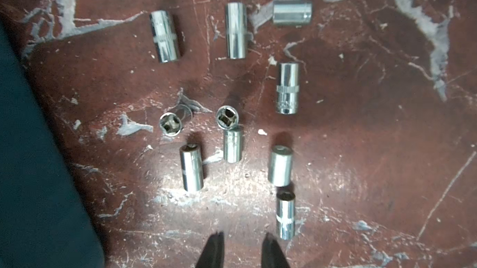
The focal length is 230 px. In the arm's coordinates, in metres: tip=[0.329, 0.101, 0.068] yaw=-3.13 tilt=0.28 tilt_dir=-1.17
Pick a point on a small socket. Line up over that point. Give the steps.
Small socket: pixel (281, 153)
Going straight down, the gripper lands at: (251, 177)
Offset right in the picture ≈ 0.018 m
Offset up in the picture ≈ 0.021 m
Picture right, in the arm's axes = (cos(yaw), sin(yaw)) = (cos(-3.13), sin(-3.13)) = (-1.000, -0.012)
Picture up, in the arm's axes = (-sin(yaw), cos(yaw)) = (0.012, -1.000)
Move = offset right × picture right + offset up × picture up = 0.018 × (-1.000, -0.012) + 0.021 × (0.012, -1.000) = (-0.018, -0.021) m
New position = tip + move = (0.329, 0.101) + (-0.018, -0.021) = (0.311, 0.080) m
Length of the move = √((-0.018)² + (-0.021)²) = 0.028 m
Already lined up (within 0.02 m)? 0.028 ≥ 0.02, so no
